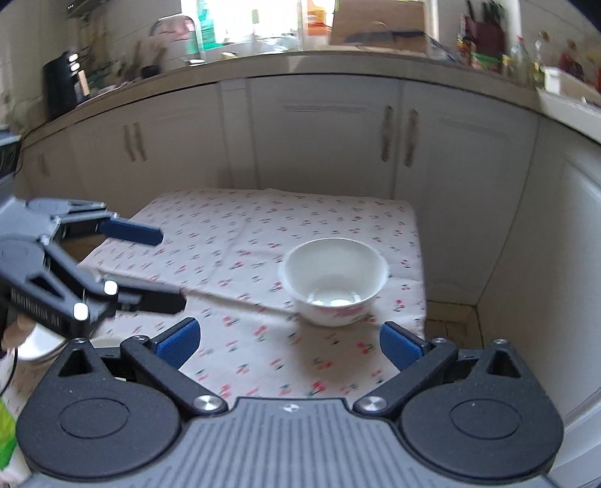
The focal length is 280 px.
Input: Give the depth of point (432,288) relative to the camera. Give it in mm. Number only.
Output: 845
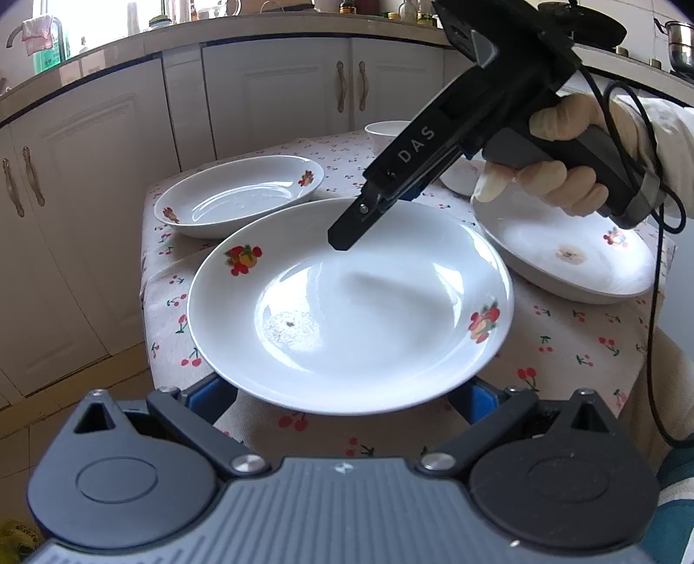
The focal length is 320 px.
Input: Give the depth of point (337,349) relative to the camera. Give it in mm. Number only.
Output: 168
